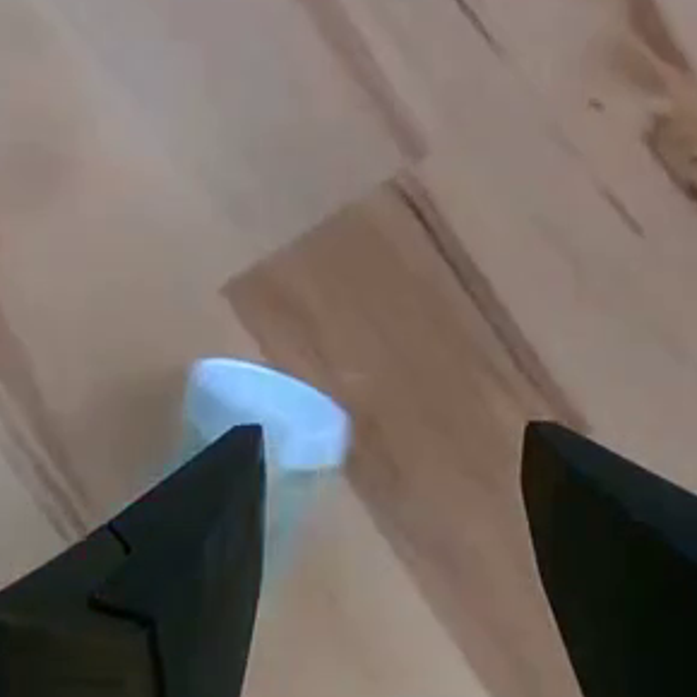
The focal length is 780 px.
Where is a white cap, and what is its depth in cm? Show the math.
Position in the image: (239, 392)
Edges: (186, 393), (348, 438)
Apparent size = √((348 − 186)² + (438 − 393)²) = 168 px
Physical size ≈ 3.0 cm
Distance = focal length × physical size / apparent size = 780 × 3.0 / 168 = 13.9 cm
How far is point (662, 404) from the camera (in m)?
0.142
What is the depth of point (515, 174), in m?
0.136
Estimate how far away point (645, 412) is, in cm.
14.2
